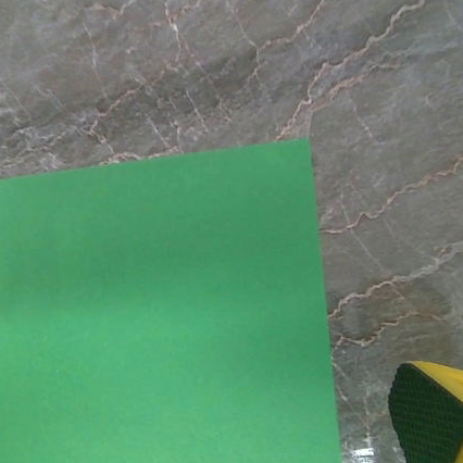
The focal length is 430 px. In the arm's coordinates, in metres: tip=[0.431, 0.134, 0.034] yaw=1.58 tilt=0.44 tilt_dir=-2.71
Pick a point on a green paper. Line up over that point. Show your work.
Green paper: at (133, 305)
Where the gripper would land: (196, 350)
Gap right in the image ≈ -0.017 m
Gap up in the image ≈ 0.011 m
Image right, in the arm's axes = (cos(yaw), sin(yaw)) = (cos(1.58), sin(1.58)) = (-0.009, 1.000)
Image up, in the arm's axes = (-sin(yaw), cos(yaw)) = (-1.000, -0.009)
Move = gap right × image right + gap up × image up = -0.017 × (-0.009, 1.000) + 0.011 × (-1.000, -0.009) = (-0.011, -0.017) m
Goal = tip + move = (0.431, 0.134) + (-0.011, -0.017) = (0.420, 0.117) m
Distance to move = √((-0.011)² + (-0.017)²) = 0.02025 m
Lined up before moving (within 0.02 m)? 0.02025 ≥ 0.02, so no
